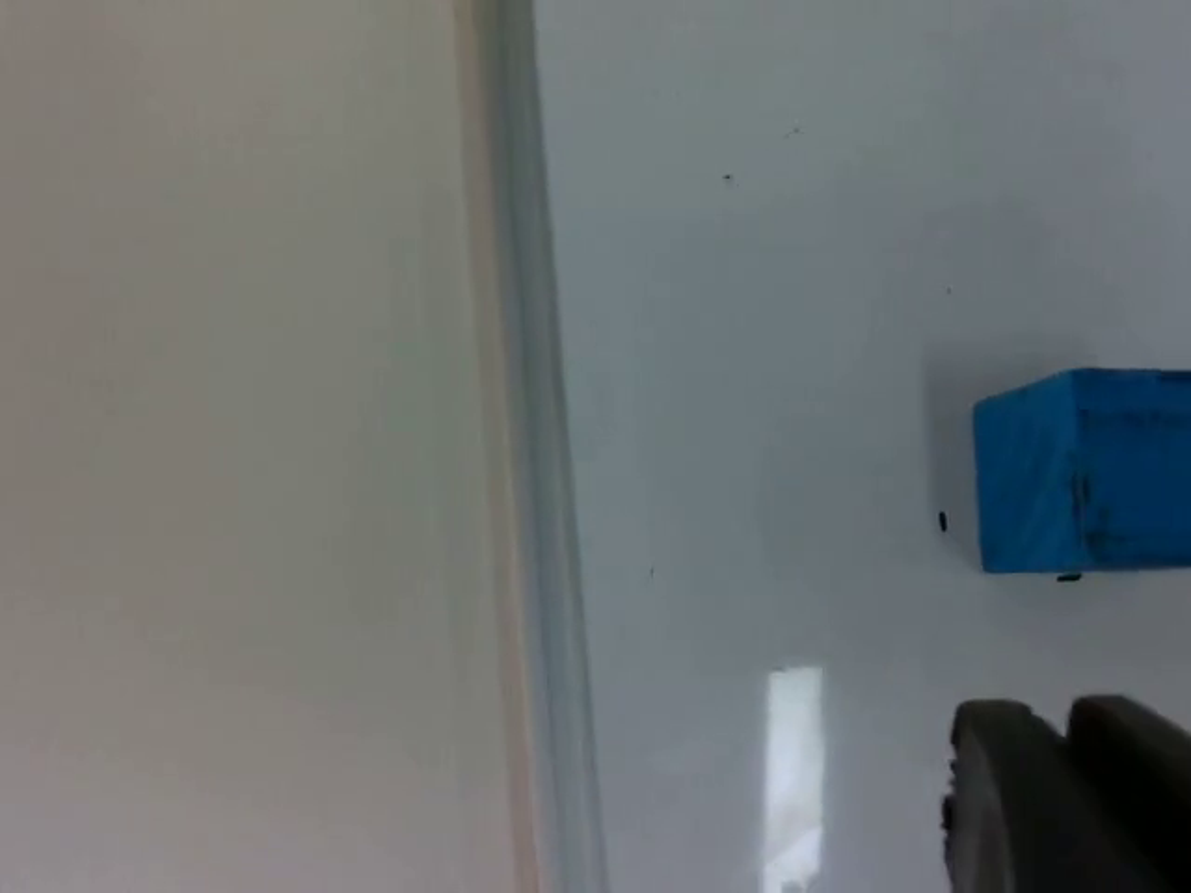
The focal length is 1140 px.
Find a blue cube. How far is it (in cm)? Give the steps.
Location: (1083, 469)
Edge pixels: (1081, 369), (1081, 572)
Apparent span = 572 - 369 = 203 px
Actual span ≈ 5.0 cm
Depth = focal length · actual span / apparent span = 1140 · 5.0 / 203 = 28.1 cm
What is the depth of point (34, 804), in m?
0.272
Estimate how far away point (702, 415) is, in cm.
32.0
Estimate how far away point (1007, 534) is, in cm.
31.3
